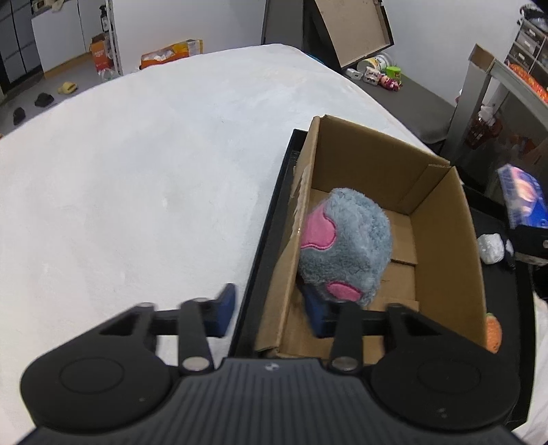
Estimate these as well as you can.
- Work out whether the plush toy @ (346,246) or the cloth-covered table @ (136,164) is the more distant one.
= cloth-covered table
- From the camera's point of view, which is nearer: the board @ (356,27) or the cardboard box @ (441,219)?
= cardboard box
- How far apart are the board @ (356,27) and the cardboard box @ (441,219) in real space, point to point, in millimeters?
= 698
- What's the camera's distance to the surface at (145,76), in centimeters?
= 43.8
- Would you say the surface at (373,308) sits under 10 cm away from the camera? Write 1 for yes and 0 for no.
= 0
